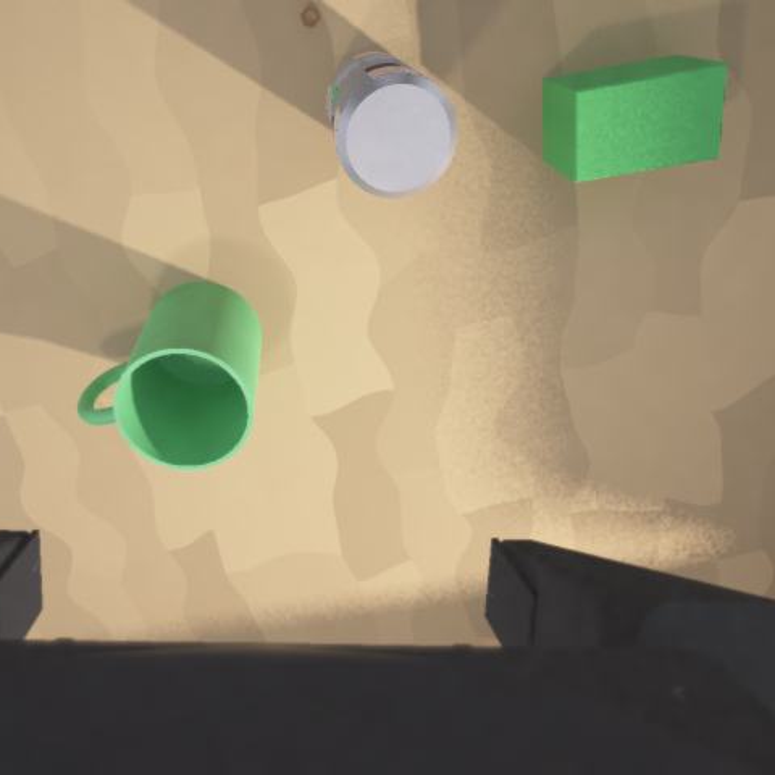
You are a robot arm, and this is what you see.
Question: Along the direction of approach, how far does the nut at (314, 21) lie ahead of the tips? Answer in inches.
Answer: 13.7 inches

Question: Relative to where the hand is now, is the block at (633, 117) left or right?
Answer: right

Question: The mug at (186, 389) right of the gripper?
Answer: nope

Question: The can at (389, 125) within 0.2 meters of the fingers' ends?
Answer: nope

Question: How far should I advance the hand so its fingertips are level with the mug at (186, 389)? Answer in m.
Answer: 0.402 meters

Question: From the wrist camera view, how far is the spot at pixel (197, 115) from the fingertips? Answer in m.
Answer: 0.387 meters

